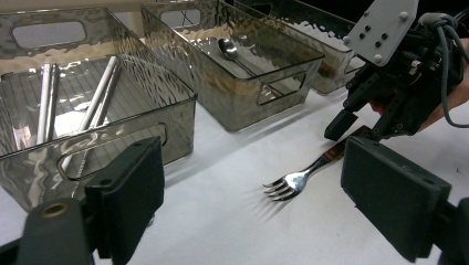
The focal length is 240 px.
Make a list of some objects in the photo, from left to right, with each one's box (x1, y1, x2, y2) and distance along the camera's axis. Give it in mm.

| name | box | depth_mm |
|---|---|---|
| clear gray plastic bin | [0, 8, 197, 211] | 319 |
| silver metal utensil | [37, 63, 52, 145] | 297 |
| clear gray plastic bin | [142, 0, 323, 131] | 270 |
| metal spoon | [218, 39, 282, 99] | 438 |

